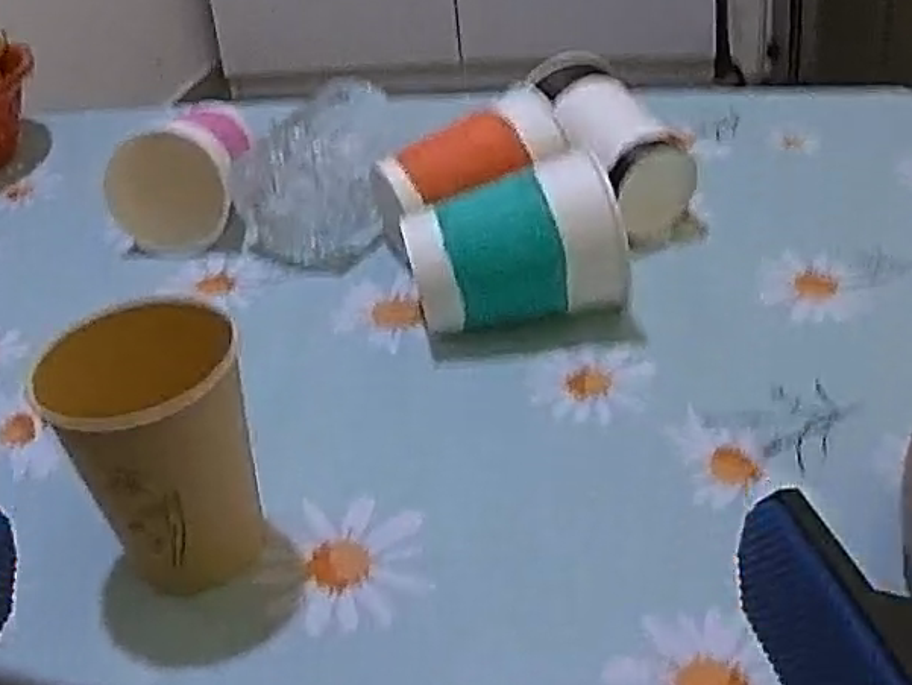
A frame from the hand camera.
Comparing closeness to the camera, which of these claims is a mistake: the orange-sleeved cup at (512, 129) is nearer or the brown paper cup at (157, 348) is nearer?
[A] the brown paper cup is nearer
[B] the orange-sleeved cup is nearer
[B]
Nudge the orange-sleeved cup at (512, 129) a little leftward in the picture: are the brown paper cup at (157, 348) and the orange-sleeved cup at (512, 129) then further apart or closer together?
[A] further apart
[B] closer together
[B]
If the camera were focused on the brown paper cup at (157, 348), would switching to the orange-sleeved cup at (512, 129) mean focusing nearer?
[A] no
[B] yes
[A]
